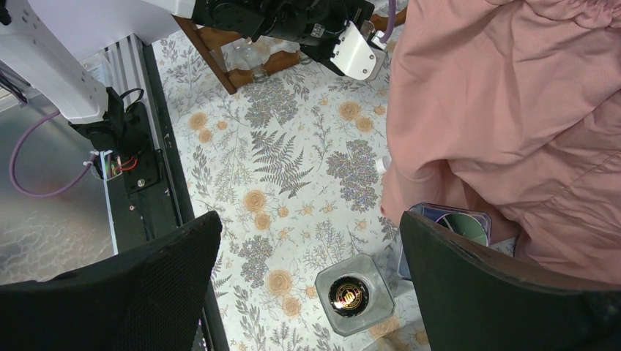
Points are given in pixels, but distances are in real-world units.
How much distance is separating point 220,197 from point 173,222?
0.313ft

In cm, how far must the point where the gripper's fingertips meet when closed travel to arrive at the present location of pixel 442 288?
6.5

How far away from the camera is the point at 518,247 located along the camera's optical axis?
0.424 m

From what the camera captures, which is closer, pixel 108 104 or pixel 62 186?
pixel 108 104

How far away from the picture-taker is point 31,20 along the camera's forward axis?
1.176 feet

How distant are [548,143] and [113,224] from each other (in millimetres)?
673

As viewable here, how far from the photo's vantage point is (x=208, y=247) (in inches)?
5.15

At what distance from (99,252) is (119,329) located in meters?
0.629

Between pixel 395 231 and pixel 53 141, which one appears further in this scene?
pixel 53 141

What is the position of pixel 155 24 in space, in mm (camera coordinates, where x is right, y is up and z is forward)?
(-376, 370, 748)

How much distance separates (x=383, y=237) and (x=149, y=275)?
0.454m

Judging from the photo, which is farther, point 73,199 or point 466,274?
point 73,199

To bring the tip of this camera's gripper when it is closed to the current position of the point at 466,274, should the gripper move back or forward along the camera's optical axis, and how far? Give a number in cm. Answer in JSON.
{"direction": "back", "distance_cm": 6.1}

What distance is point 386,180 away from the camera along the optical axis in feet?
1.561

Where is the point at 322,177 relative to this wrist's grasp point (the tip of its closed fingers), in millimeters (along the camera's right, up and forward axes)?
(17, 22, 407)

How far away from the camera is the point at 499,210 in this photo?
36.0 centimetres

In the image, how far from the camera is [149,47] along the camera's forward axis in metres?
0.749

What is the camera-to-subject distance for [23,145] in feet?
2.305

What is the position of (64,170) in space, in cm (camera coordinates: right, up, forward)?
(-52.3, 1.8, 65.9)

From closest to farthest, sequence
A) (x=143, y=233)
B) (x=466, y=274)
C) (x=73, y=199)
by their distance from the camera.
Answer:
(x=466, y=274), (x=143, y=233), (x=73, y=199)

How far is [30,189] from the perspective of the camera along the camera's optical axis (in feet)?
2.163

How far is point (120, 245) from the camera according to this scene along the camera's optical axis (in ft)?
1.881

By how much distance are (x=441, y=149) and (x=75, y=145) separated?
2.442 ft

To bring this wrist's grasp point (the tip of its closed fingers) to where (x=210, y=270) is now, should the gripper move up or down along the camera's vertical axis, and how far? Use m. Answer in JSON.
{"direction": "down", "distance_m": 0.020}

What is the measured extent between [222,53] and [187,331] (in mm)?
575

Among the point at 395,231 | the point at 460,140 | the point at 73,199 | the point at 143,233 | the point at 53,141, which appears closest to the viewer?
the point at 460,140

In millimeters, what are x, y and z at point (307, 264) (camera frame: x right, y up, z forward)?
(-10, -138, 513)
